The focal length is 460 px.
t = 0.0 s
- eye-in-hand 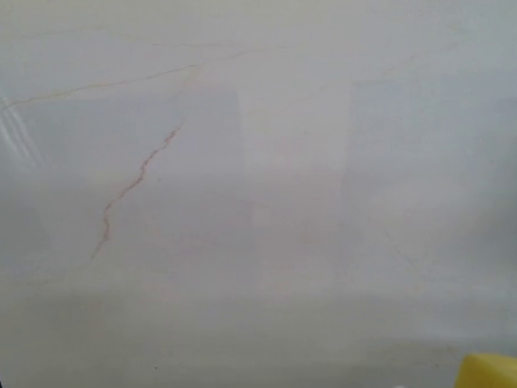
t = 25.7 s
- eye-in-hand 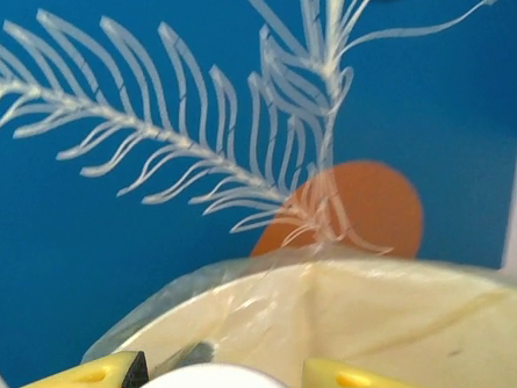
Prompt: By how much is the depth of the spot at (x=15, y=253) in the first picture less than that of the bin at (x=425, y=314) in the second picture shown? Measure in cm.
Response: 3.3 cm

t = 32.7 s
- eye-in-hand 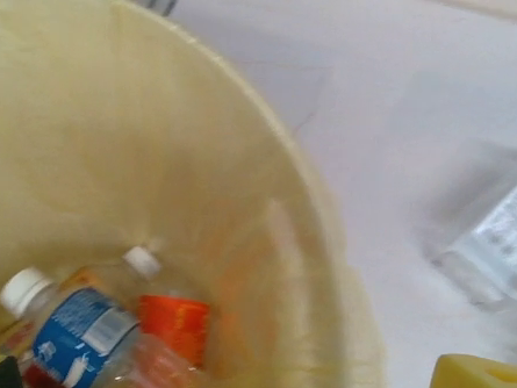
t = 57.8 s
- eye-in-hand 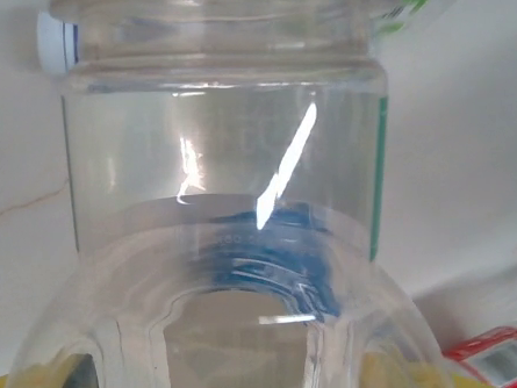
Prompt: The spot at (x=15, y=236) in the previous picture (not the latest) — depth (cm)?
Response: 29.2 cm

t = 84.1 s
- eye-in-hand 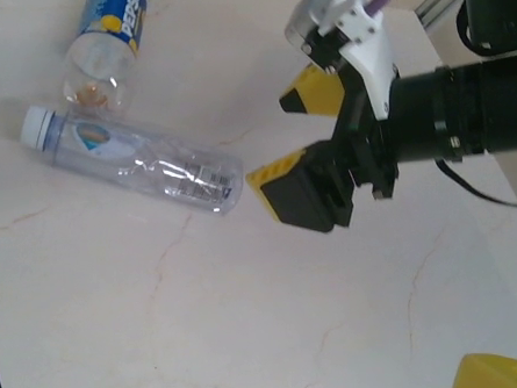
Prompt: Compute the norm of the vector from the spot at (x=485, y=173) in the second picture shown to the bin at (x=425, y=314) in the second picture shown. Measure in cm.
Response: 18.5 cm

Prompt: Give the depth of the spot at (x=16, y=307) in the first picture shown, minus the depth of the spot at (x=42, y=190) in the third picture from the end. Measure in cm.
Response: -8.3 cm

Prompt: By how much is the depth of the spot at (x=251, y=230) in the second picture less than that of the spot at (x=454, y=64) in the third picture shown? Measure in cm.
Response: 28.5 cm

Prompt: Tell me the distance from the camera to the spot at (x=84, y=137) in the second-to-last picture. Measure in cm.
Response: 24.9 cm

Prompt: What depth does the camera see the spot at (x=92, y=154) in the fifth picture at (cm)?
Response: 35.5 cm

